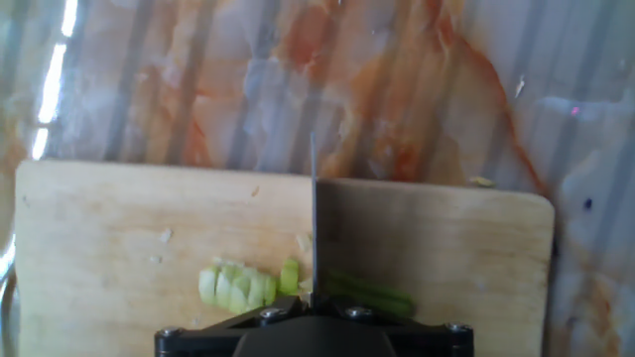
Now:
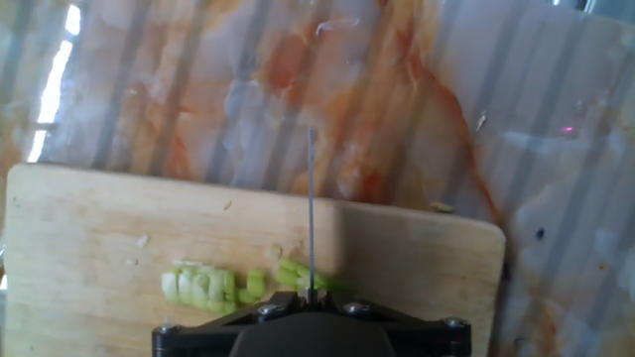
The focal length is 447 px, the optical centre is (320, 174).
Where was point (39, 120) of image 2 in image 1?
[42, 112]
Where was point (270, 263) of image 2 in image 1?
[303, 251]
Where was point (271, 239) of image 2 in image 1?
[302, 226]
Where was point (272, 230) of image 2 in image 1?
[303, 216]
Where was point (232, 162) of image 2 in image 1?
[255, 146]
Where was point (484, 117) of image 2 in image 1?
[523, 83]
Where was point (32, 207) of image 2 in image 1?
[42, 206]
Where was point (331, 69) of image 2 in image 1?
[356, 41]
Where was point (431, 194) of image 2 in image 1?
[469, 169]
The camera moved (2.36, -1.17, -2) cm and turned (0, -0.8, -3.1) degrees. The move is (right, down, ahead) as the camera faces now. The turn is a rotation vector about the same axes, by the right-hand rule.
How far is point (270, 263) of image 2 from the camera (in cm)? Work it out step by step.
In image 1: (303, 251)
Lens distortion: small
With the camera's turn undone = (303, 251) rotated by (0, 0.8, 3.1) degrees = (305, 250)
Parallax in x = 305 - 270 = 35 px
Pixels from centre = 305 - 320 = -15 px
Depth = (focal length * move right - pixels from centre * move ahead) / parallax = (447 * 2.36 - (-15) * (-2)) / 35 = (1054.92 - 30) / 35 = 1024.92 / 35 = 29.3 cm
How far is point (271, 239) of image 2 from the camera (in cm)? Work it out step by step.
In image 1: (302, 226)
Lens distortion: small
With the camera's turn undone = (302, 226) rotated by (0, 0.8, 3.1) degrees = (305, 225)
Parallax in x = 305 - 271 = 34 px
Pixels from centre = 305 - 320 = -15 px
Depth = (focal length * move right - pixels from centre * move ahead) / parallax = (447 * 2.36 - (-15) * (-2)) / 34 = (1054.92 - 30) / 34 = 1024.92 / 34 = 30.1 cm
